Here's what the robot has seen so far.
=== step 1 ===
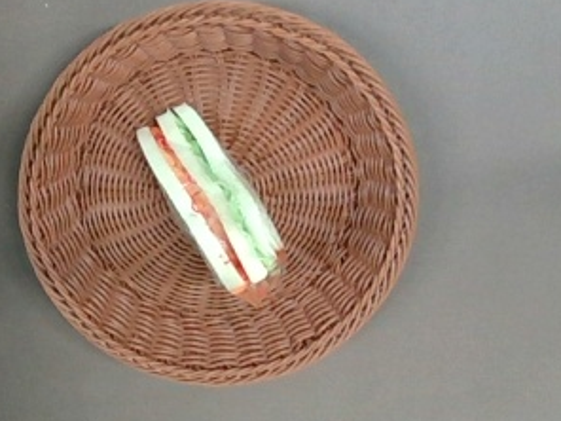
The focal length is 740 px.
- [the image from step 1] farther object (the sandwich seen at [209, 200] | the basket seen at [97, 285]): The basket
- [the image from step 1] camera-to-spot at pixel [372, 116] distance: 53.9 centimeters
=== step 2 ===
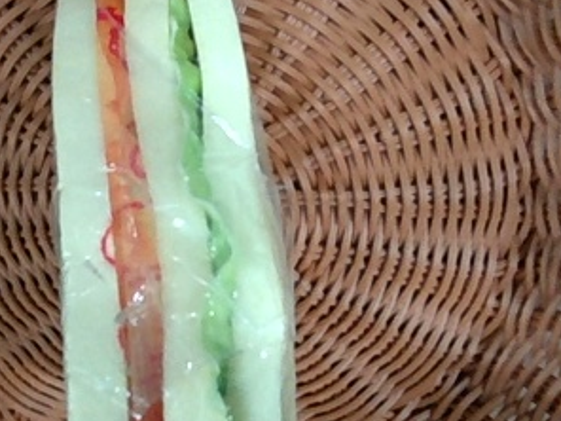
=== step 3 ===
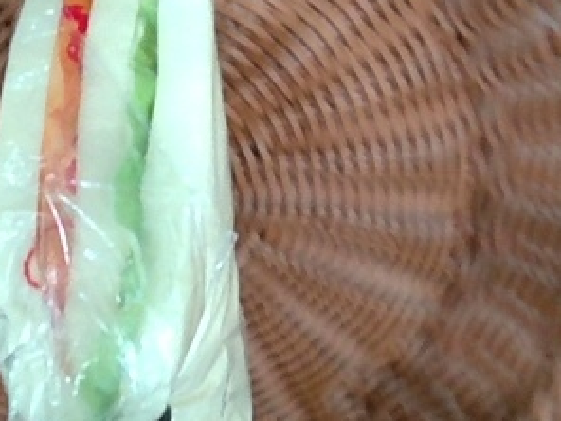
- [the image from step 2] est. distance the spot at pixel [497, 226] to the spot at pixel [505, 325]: 3.5 centimeters
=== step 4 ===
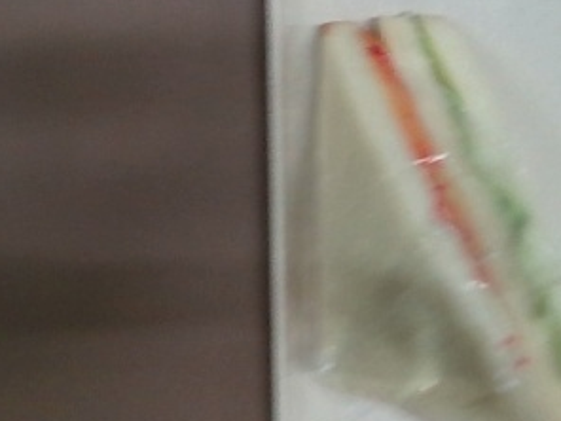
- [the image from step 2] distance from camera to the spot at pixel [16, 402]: 26.2 centimeters
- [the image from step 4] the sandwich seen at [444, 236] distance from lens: 28.4 centimeters
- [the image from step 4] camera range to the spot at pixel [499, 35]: 28.2 centimeters
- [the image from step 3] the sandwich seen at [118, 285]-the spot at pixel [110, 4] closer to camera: The sandwich seen at [118, 285]
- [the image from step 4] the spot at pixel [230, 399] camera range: 33.0 centimeters
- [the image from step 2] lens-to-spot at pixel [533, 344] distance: 24.5 centimeters
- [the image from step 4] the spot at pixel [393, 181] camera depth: 28.5 centimeters
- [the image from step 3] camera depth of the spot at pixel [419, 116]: 24.6 centimeters
